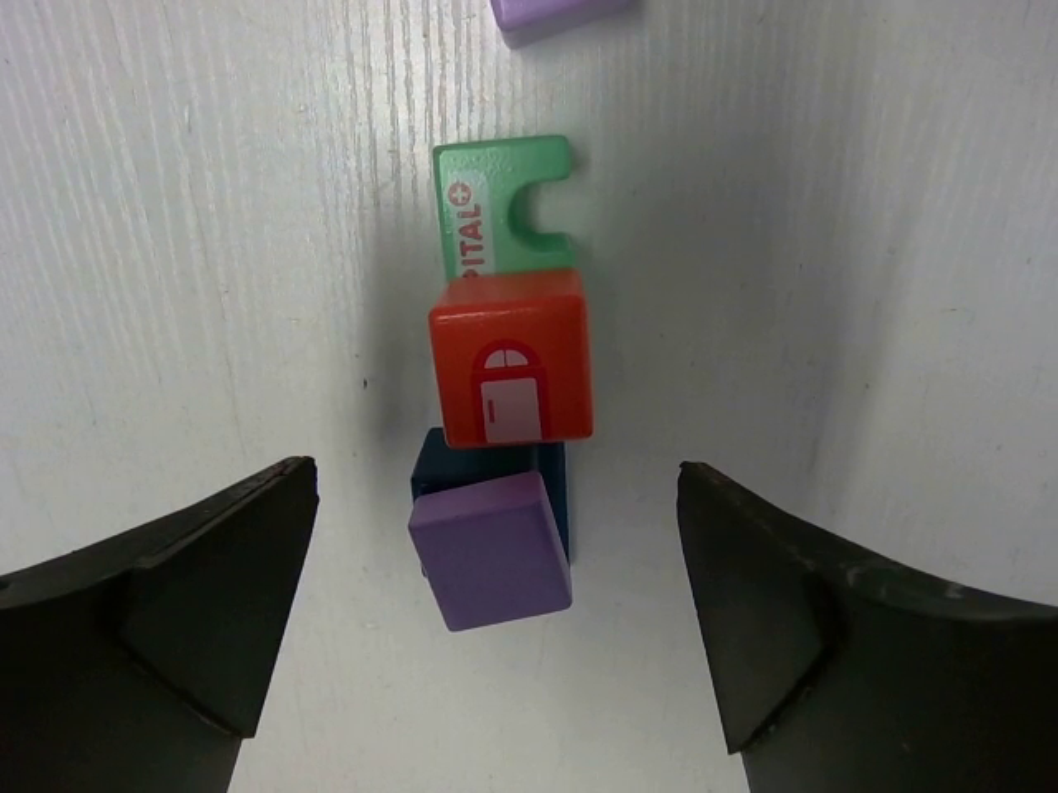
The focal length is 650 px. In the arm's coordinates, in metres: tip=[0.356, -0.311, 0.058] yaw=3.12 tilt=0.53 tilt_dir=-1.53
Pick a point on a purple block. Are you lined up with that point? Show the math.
Purple block: at (486, 541)
Spot straight below the gripper: (493, 475)
Gap right in the image ≈ -0.001 m
Gap up in the image ≈ -0.009 m
Image right, in the arm's axes = (cos(yaw), sin(yaw)) = (cos(3.12), sin(3.12)) = (-1.000, 0.022)
Image up, in the arm's axes = (-sin(yaw), cos(yaw)) = (-0.022, -1.000)
Move = gap right * image right + gap up * image up = -0.001 * (-1.000, 0.022) + (-0.009) * (-0.022, -1.000) = (0.001, 0.009) m
New position = tip + move = (0.356, -0.311) + (0.001, 0.009) = (0.357, -0.302) m
Distance to move = sqrt(0.001^2 + 0.009^2) = 0.009 m
Lined up (within 0.02 m)? 0.009 < 0.02, so yes
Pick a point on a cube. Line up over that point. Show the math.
Cube: at (442, 466)
Spot straight below the gripper: (493, 475)
Gap right in the image ≈ -0.013 m
Gap up in the image ≈ -0.001 m
Image right, in the arm's axes = (cos(yaw), sin(yaw)) = (cos(3.12), sin(3.12)) = (-1.000, 0.022)
Image up, in the arm's axes = (-sin(yaw), cos(yaw)) = (-0.022, -1.000)
Move = gap right * image right + gap up * image up = -0.013 * (-1.000, 0.022) + (-0.001) * (-0.022, -1.000) = (0.013, 0.001) m
New position = tip + move = (0.356, -0.311) + (0.013, 0.001) = (0.369, -0.310) m
Distance to move = sqrt(0.013^2 + 0.001^2) = 0.013 m
Already lined up (within 0.02 m)? 0.013 < 0.02, so yes
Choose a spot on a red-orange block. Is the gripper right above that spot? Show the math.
Red-orange block: at (508, 334)
Spot straight below the gripper: (493, 475)
Gap right in the image ≈ 0.004 m
Gap up in the image ≈ 0.037 m
Image right, in the arm's axes = (cos(yaw), sin(yaw)) = (cos(3.12), sin(3.12)) = (-1.000, 0.022)
Image up, in the arm's axes = (-sin(yaw), cos(yaw)) = (-0.022, -1.000)
Move = gap right * image right + gap up * image up = 0.004 * (-1.000, 0.022) + 0.037 * (-0.022, -1.000) = (-0.005, -0.037) m
New position = tip + move = (0.356, -0.311) + (-0.005, -0.037) = (0.351, -0.348) m
Distance to move = sqrt((-0.005)^2 + (-0.037)^2) = 0.037 m
Lined up (within 0.02 m)? 0.037 >= 0.02, so no
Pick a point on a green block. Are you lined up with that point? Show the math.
Green block: at (486, 177)
Spot straight below the gripper: (493, 475)
Gap right in the image ≈ -0.001 m
Gap up in the image ≈ 0.064 m
Image right, in the arm's axes = (cos(yaw), sin(yaw)) = (cos(3.12), sin(3.12)) = (-1.000, 0.022)
Image up, in the arm's axes = (-sin(yaw), cos(yaw)) = (-0.022, -1.000)
Move = gap right * image right + gap up * image up = -0.001 * (-1.000, 0.022) + 0.064 * (-0.022, -1.000) = (0.000, -0.064) m
New position = tip + move = (0.356, -0.311) + (0.000, -0.064) = (0.356, -0.375) m
Distance to move = sqrt(0.000^2 + (-0.064)^2) = 0.064 m
Lined up (within 0.02 m)? 0.064 >= 0.02, so no
